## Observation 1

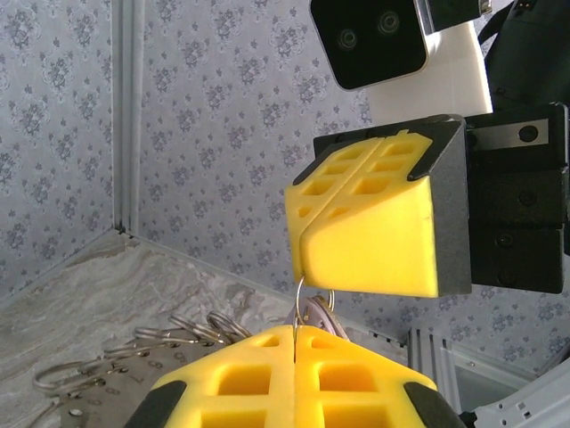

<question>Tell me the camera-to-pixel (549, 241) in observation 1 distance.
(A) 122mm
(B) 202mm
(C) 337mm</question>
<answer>(A)</answer>
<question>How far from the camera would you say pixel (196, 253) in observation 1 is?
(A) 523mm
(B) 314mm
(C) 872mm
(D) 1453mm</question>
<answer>(C)</answer>
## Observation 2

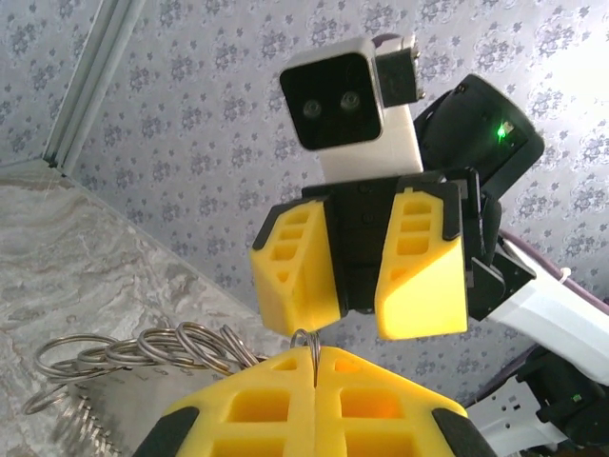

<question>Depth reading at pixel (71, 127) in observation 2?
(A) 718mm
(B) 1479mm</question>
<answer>(A)</answer>
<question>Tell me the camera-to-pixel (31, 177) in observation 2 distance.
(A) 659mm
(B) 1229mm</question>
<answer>(A)</answer>
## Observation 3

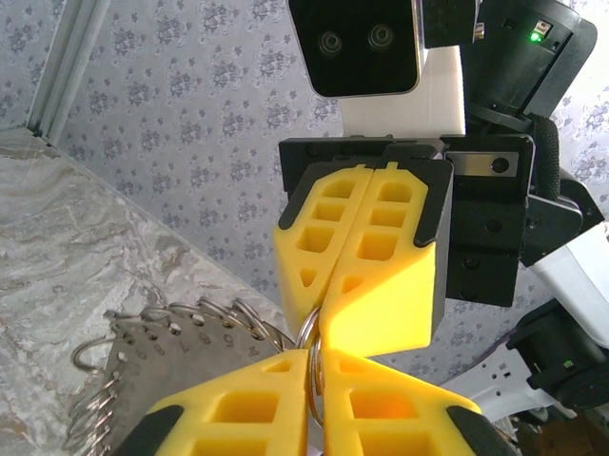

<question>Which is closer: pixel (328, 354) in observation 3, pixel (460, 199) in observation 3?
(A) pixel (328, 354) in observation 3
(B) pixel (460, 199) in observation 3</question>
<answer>(A)</answer>
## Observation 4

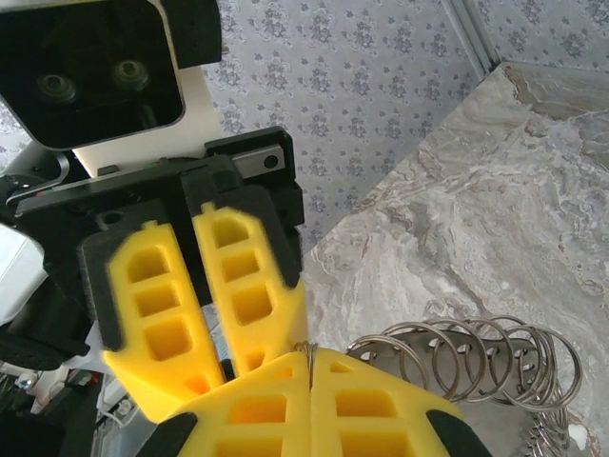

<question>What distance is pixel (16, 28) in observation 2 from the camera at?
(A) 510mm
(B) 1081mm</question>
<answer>(A)</answer>
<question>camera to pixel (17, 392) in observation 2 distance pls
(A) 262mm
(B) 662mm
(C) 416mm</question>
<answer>(C)</answer>
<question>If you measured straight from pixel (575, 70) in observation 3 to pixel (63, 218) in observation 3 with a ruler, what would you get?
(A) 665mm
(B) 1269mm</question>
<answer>(A)</answer>
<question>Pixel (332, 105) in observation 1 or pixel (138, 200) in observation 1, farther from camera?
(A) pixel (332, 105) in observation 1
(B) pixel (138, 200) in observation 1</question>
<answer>(B)</answer>
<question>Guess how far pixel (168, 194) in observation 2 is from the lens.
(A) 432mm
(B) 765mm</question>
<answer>(B)</answer>
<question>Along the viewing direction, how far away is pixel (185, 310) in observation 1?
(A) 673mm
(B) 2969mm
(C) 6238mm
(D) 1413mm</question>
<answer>(A)</answer>
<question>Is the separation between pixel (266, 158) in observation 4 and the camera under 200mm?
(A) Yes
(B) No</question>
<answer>(A)</answer>
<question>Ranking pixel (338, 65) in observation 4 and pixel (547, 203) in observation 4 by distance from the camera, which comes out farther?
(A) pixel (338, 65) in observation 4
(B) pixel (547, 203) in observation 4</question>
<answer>(A)</answer>
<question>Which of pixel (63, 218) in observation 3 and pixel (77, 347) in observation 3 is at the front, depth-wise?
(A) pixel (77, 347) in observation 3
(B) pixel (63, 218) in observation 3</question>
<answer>(A)</answer>
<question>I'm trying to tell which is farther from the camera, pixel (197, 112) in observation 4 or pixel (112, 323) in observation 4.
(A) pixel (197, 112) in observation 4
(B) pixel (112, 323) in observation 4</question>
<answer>(A)</answer>
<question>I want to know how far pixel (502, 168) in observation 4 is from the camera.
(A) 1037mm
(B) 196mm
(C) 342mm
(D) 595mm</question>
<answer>(D)</answer>
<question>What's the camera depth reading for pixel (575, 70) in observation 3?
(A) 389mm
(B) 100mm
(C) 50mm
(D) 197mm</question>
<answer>(D)</answer>
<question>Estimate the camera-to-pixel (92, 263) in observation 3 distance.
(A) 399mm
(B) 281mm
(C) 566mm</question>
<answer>(C)</answer>
